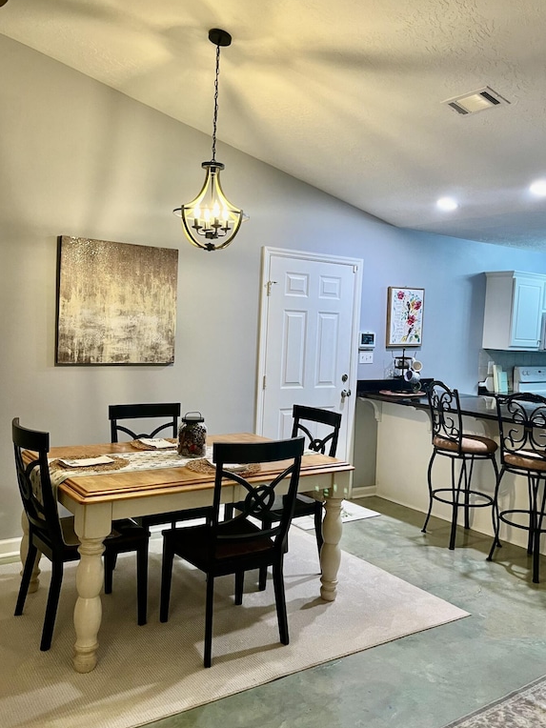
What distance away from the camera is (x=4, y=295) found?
3.55 m

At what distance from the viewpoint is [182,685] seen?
2421 millimetres

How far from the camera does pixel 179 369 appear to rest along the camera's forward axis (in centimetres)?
423

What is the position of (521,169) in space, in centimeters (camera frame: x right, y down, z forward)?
(153, -120, 369)

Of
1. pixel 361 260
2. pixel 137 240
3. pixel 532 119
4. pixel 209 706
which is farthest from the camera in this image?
pixel 361 260

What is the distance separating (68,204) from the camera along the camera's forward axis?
3728mm

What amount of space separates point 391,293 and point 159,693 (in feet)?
12.6

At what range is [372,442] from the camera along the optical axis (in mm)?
5345

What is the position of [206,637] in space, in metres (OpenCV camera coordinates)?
(-0.28, 1.15, 2.56)

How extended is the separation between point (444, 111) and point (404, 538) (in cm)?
279

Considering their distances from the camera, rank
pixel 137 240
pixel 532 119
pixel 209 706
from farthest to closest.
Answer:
1. pixel 137 240
2. pixel 532 119
3. pixel 209 706

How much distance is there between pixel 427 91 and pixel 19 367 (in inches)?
109

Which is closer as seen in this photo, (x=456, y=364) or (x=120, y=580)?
(x=120, y=580)

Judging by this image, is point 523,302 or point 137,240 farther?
point 523,302

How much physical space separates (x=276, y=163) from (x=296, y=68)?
1.34m

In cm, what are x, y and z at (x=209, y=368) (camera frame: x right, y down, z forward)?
(-46, 3, 437)

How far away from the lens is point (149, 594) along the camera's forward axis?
3.23 m

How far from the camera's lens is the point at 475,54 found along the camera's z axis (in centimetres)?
258

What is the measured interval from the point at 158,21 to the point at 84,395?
2.21 m

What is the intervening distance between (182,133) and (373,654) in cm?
338

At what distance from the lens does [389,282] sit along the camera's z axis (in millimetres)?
5355

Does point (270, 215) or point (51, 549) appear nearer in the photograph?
point (51, 549)

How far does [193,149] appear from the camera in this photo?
417 centimetres
